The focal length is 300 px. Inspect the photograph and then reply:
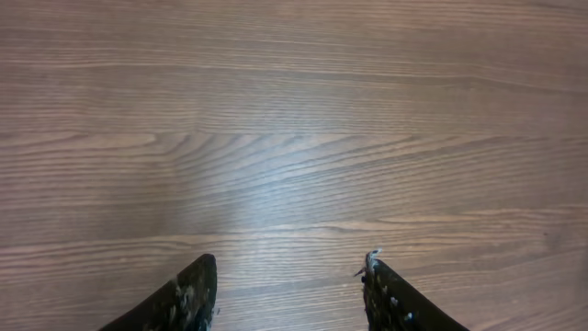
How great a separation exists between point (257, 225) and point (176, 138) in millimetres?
149

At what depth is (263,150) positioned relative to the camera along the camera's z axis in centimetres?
39.4

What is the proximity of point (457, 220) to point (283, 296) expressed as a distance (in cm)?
28.6

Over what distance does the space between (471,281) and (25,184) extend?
0.596 m

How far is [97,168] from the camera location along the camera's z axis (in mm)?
343

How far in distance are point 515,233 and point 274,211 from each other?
39.9cm

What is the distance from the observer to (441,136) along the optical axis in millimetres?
468

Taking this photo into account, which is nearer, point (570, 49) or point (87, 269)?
point (87, 269)

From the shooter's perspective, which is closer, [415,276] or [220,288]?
[220,288]

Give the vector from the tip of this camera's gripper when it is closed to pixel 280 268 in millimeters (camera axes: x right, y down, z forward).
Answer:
(-18, 96, 284)

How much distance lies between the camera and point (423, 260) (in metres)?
0.431

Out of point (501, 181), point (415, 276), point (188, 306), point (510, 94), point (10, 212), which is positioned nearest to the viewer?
point (188, 306)

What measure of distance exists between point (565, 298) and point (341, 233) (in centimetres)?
40.9

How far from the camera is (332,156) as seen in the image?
41.8 centimetres

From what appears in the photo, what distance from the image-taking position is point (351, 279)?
15.77 inches

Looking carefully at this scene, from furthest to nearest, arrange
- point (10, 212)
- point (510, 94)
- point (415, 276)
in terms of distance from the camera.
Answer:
point (510, 94) > point (415, 276) > point (10, 212)

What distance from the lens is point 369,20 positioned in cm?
46.5

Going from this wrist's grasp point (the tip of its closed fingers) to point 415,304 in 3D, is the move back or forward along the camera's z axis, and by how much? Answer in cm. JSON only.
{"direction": "back", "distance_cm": 3.1}

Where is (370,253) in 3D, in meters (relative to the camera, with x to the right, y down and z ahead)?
(0.104, 0.120, 0.412)

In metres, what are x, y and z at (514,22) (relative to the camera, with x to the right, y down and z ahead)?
(0.402, -0.265, 0.542)

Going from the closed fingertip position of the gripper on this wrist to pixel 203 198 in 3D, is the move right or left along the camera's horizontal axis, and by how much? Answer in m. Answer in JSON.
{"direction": "left", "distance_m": 0.113}

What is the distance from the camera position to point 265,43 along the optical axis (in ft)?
1.365

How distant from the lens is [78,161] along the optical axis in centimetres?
33.9

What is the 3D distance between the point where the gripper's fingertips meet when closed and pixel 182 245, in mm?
298

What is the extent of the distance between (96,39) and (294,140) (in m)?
0.274

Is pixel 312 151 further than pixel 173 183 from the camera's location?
Yes

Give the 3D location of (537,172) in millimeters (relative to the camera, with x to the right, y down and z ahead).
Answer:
(415, 10, 507)
